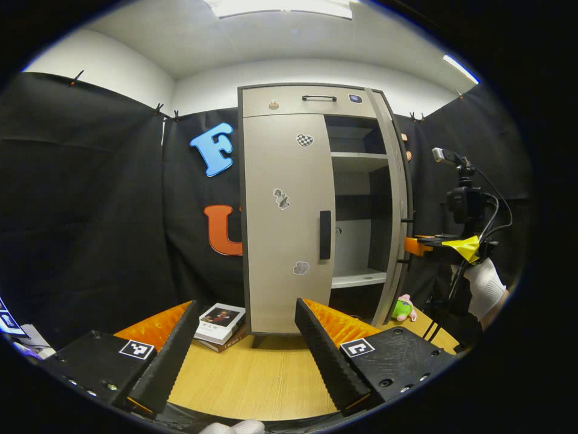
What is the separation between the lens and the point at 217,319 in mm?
682

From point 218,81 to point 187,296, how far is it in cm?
198.6

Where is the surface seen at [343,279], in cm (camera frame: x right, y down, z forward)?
(19.8, 24.3, 62.2)

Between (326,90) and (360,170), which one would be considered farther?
(360,170)

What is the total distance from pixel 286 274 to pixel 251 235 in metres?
0.165

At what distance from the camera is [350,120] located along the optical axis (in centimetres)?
55.7

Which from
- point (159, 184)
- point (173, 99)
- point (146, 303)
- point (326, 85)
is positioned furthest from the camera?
point (173, 99)

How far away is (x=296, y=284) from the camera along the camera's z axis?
54.4 centimetres

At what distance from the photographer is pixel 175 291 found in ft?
3.092

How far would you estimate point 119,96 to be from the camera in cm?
49.4

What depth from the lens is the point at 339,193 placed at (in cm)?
80.4

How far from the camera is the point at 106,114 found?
1.505ft

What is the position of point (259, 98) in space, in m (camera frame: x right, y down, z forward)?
(-0.071, -0.434, 0.510)

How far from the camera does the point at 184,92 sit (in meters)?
1.236

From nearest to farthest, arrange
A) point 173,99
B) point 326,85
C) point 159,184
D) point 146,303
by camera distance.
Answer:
point 326,85 → point 146,303 → point 159,184 → point 173,99

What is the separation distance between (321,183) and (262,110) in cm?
31.5

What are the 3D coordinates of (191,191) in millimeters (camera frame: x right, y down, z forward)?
(-525, -160, 947)

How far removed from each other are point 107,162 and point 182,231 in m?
0.595

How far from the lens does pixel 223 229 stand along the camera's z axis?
38.45 inches

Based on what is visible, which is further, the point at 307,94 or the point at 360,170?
the point at 360,170

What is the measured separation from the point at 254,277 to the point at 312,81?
1767mm

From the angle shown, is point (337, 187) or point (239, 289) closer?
point (337, 187)

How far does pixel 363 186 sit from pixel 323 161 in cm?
36.2
